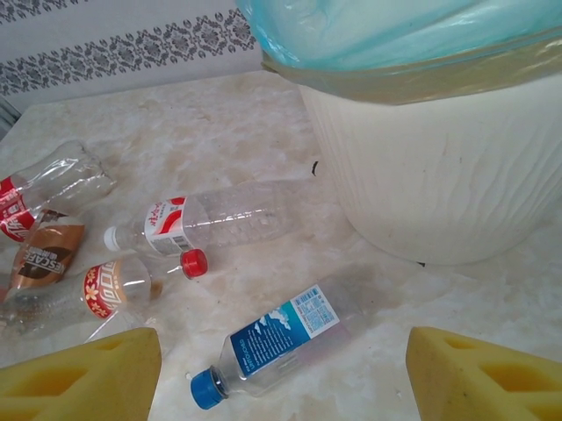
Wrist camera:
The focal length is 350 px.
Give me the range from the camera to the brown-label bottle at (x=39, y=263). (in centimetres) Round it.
43
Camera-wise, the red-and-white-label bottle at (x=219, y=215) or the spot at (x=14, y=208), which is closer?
red-and-white-label bottle at (x=219, y=215)
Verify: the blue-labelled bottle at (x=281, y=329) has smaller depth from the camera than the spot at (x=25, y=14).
Yes
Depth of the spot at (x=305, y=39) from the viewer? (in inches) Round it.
7
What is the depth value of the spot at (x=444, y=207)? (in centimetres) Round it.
25
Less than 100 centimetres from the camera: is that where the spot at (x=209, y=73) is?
Yes
